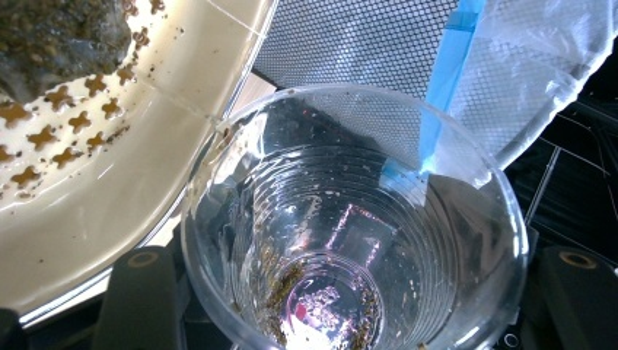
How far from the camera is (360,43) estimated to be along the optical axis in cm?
23.8

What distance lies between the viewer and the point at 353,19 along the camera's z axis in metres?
0.23

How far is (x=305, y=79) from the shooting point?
0.28 m

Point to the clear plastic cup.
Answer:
(353, 225)
